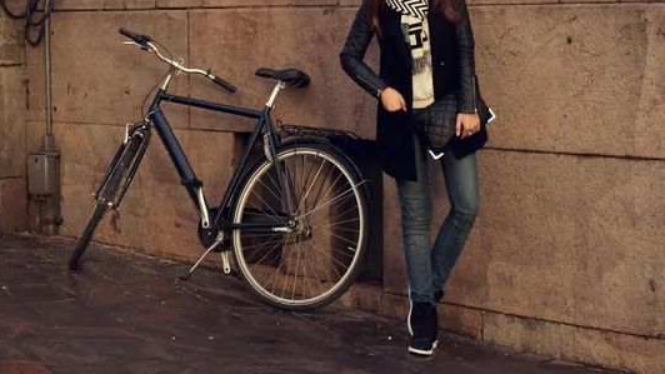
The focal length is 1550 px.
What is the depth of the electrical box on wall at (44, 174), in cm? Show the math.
Opposite edges: (42, 151), (42, 197)
Physical size ≈ 27.7 cm
Apparent size = 197 - 151 = 46 px
Depth = focal length * physical size / apparent size = 1550 * 27.7 / 46 = 933.4 cm
